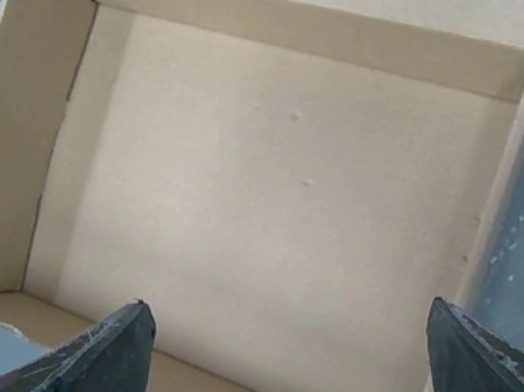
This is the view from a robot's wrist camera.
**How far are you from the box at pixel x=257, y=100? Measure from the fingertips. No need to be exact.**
21cm

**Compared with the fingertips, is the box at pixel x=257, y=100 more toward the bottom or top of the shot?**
top

